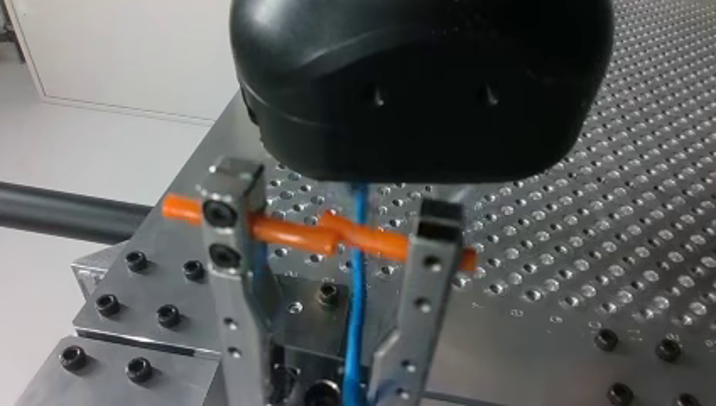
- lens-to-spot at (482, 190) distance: 34.3 centimeters.
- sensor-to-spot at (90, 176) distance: 135.5 centimeters.
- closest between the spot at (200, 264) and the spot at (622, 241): The spot at (200, 264).
